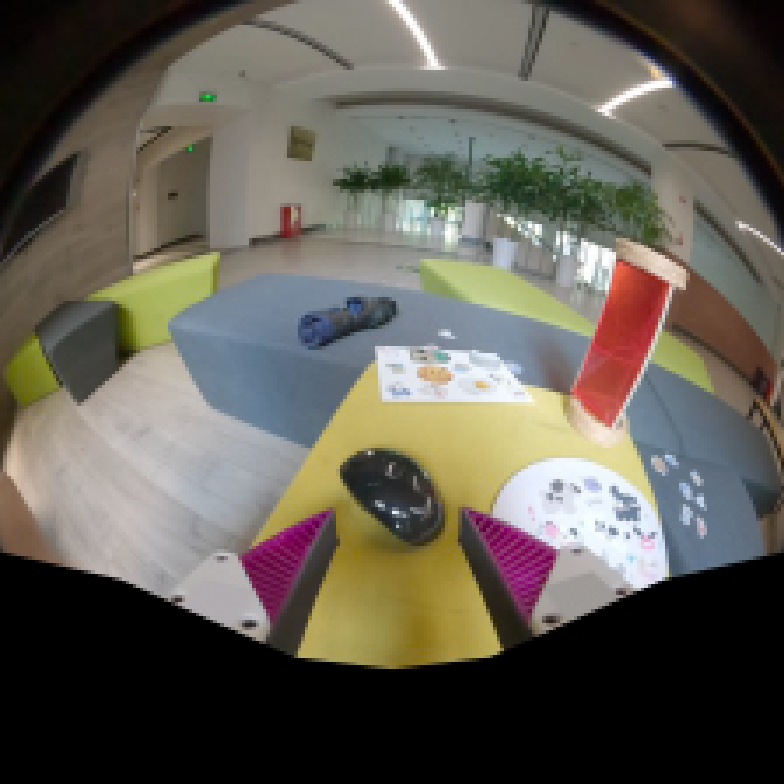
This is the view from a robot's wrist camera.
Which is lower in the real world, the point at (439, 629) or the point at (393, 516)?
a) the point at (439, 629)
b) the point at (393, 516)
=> a
